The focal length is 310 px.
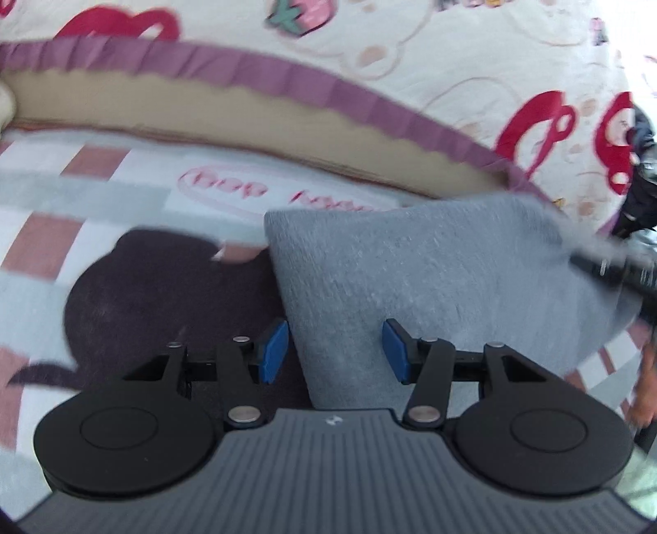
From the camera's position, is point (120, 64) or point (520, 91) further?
point (520, 91)

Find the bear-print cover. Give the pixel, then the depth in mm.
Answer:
(472, 61), 324 mm

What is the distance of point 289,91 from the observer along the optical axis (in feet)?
1.084

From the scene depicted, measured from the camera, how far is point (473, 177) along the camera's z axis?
473 mm

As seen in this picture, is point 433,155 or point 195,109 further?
point 433,155

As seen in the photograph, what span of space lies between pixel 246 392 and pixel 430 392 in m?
0.046

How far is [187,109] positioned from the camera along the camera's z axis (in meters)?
0.318

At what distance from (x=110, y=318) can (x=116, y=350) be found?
0.024m

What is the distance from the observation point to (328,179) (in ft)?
1.285

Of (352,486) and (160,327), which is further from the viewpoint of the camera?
(160,327)

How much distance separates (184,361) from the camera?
8.7 centimetres

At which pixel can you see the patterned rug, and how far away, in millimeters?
(102, 214), 215 millimeters

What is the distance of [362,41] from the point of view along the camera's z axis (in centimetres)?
29.7

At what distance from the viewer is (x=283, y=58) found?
29.9 cm

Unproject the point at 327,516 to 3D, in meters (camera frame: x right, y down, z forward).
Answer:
(-0.001, 0.041, 0.037)

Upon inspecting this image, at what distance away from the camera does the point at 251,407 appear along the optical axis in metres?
0.066

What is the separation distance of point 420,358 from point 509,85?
1.479 feet

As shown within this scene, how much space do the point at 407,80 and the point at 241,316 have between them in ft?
1.117

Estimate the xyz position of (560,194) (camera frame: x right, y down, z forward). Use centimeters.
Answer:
(50.2, -14.8, 53.4)
